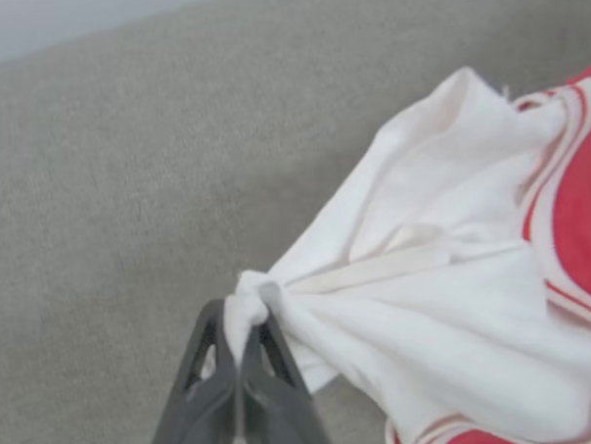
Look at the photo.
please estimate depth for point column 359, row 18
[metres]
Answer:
0.365 m or so.
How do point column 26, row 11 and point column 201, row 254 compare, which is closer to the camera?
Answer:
Point column 201, row 254, it seems.
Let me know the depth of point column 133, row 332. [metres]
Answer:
I'd estimate 0.260 m.
